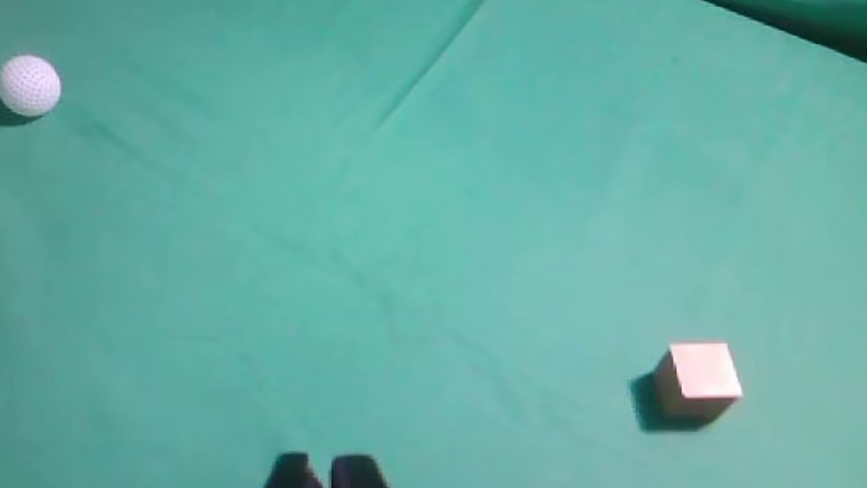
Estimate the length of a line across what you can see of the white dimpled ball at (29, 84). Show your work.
Actual size ≈ 4.1 cm
Opposite edges: (29, 55), (29, 116)
Size in pixels = 116 − 55 = 61 px
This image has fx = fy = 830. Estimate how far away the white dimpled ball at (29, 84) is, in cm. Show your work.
Depth = focal length × actual size ÷ size in pixels = 830 × 4.1 ÷ 61 = 55.8 cm
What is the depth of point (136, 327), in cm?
49.2
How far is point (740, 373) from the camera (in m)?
0.477
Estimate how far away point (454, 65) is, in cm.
61.8
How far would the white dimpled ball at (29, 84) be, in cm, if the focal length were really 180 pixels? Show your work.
Depth = focal length × actual size ÷ size in pixels = 180 × 4.1 ÷ 61 = 12.1 cm
